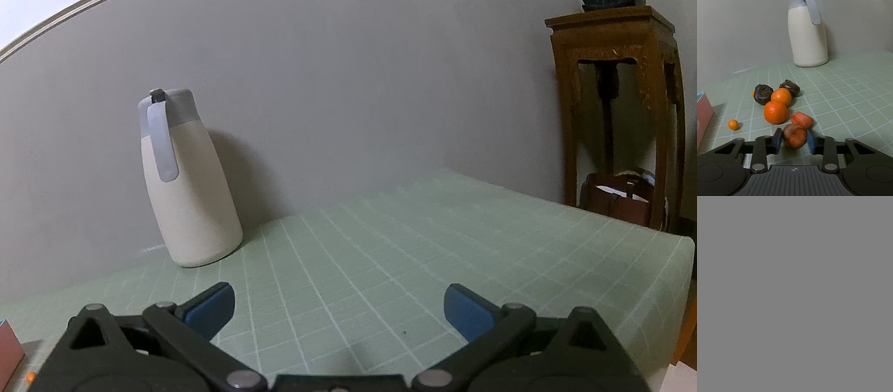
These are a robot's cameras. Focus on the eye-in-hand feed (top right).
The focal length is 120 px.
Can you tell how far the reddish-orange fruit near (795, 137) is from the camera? Around 13.6 centimeters.
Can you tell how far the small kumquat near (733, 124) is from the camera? Around 19.3 centimeters.
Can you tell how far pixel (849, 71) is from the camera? Around 33.3 centimeters.
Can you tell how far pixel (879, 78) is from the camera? Around 27.4 centimeters.
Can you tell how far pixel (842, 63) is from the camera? Around 39.8 centimeters.
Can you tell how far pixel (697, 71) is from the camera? Around 44.6 centimeters.
